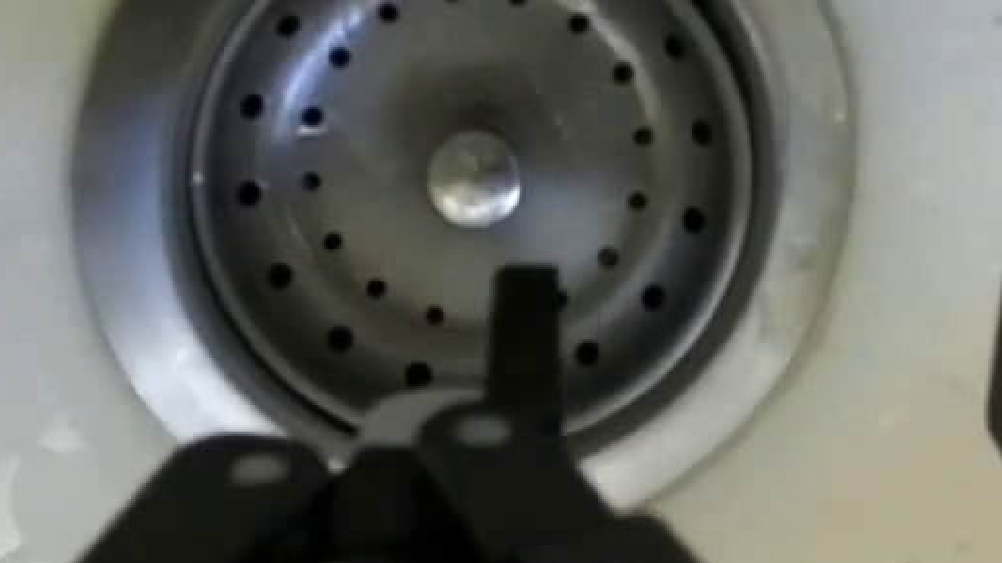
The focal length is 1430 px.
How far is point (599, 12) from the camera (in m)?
0.200
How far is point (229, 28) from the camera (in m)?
0.189
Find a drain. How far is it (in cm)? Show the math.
Position in the image: (466, 53)
Edge pixels: (93, 71), (849, 181)
Span in the image = √((849 − 93)² + (181 − 71)²) = 764 px
True span ≈ 10.8 cm
Depth = focal length × true span / span in the image = 1430 × 10.8 / 764 = 20.2 cm
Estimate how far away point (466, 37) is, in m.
0.198
